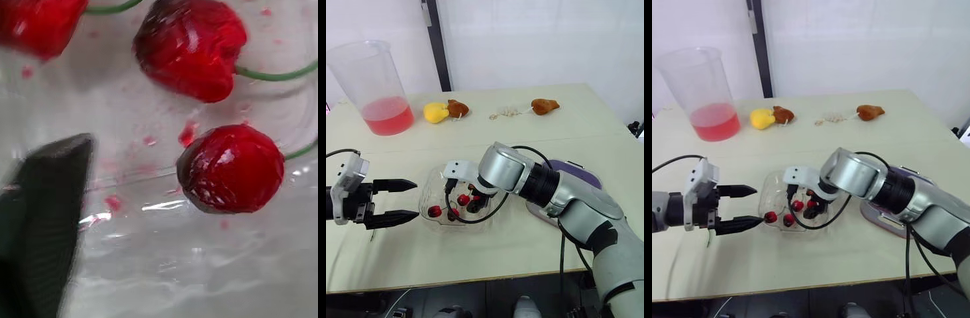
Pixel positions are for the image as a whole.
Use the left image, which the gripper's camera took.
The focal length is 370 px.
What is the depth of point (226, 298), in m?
0.12
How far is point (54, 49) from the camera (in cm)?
10.0
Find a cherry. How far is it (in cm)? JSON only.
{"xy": [229, 166], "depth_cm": 9.9}
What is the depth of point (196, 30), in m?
0.10
